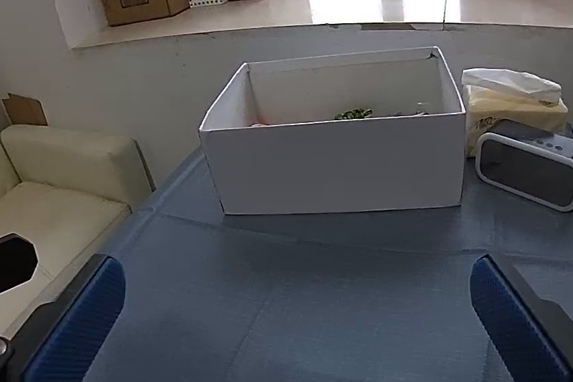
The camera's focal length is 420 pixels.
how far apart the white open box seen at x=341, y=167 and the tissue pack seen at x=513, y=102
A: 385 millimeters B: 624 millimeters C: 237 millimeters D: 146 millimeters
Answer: C: 237 millimeters
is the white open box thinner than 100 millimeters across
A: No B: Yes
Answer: A: No
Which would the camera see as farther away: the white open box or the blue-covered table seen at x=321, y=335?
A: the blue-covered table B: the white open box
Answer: B: the white open box
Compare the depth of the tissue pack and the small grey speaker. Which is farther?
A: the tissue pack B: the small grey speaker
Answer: A: the tissue pack
